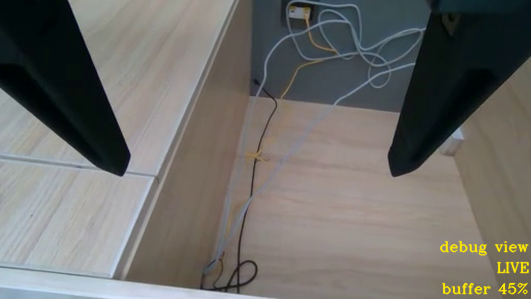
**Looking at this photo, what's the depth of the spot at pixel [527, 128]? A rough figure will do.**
Roughly 81 cm

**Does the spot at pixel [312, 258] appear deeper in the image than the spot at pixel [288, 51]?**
No

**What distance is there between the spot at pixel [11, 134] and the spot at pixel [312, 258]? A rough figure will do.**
Roughly 67 cm

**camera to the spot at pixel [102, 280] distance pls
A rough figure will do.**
Roughly 33 cm

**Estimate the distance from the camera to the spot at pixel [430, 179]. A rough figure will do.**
Roughly 105 cm

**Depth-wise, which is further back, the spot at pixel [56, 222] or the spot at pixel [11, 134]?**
The spot at pixel [11, 134]

